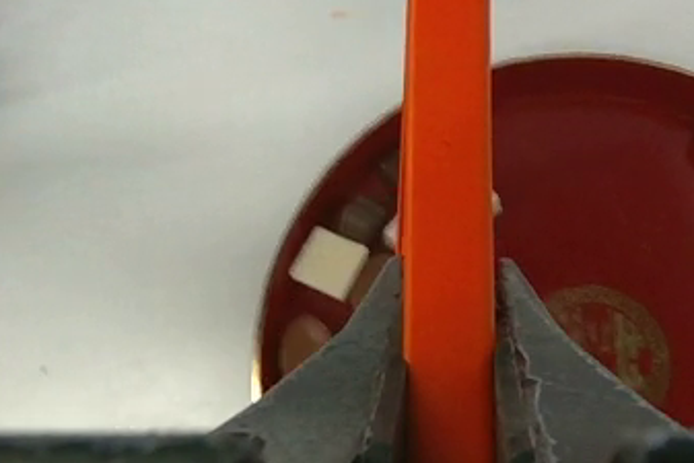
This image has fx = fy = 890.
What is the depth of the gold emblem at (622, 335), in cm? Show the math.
Actual span ≈ 6.2 cm
Opposite edges: (566, 288), (670, 376)
Apparent span = sqrt((670 - 566)^2 + (376 - 288)^2) = 136 px
Distance = focal length * actual span / apparent span = 890 * 6.2 / 136 = 40.6 cm
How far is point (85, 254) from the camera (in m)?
0.430
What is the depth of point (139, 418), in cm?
39.8
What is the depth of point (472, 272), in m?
0.105
